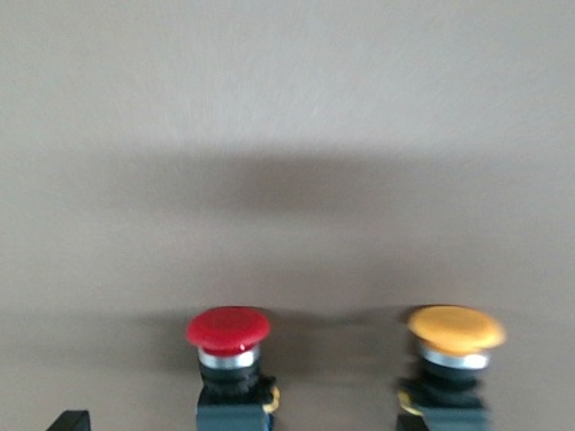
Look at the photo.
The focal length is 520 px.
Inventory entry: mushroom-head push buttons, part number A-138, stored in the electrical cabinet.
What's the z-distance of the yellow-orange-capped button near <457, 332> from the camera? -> Roughly 23.6 centimeters from the viewpoint.
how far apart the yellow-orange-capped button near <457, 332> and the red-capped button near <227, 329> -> Straight line: 10.6 centimeters.
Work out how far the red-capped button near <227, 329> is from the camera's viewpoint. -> I'd estimate 24.2 centimeters.
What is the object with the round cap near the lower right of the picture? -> It is a push button with a yellow-orange mushroom-shaped cap.
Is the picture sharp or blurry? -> The picture is somewhat blurry.
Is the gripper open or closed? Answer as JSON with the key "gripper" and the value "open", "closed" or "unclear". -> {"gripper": "unclear"}
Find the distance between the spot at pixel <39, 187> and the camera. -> Looks like 25.6 centimeters.
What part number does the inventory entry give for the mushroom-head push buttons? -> The part number given is A-138.
